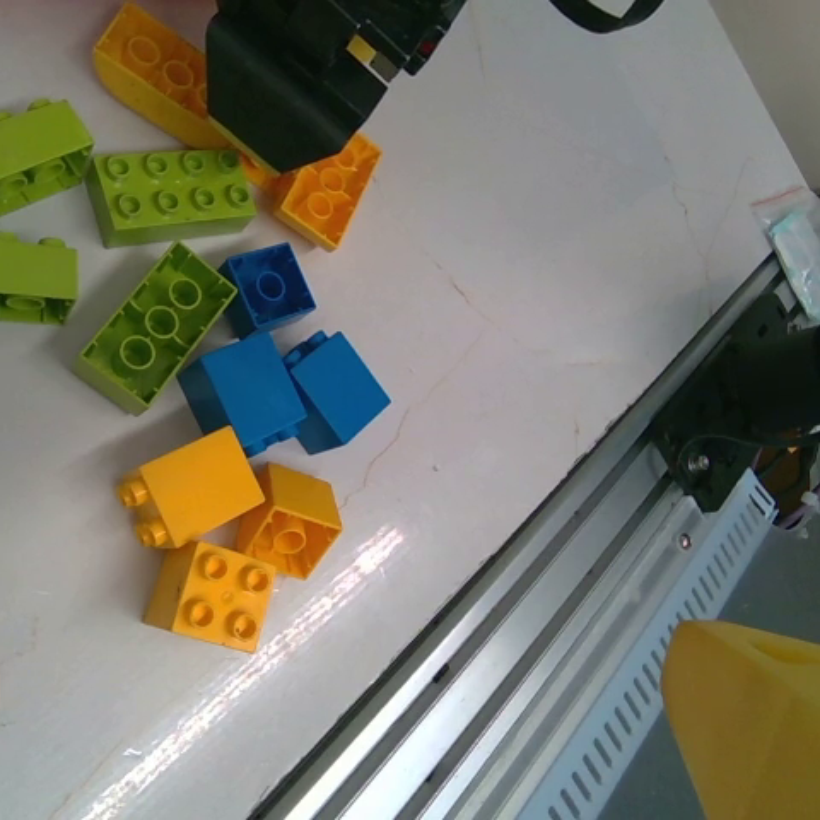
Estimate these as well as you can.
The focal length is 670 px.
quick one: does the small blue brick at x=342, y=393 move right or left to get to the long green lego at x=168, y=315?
Left.

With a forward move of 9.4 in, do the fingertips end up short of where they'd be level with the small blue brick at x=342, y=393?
Nope.

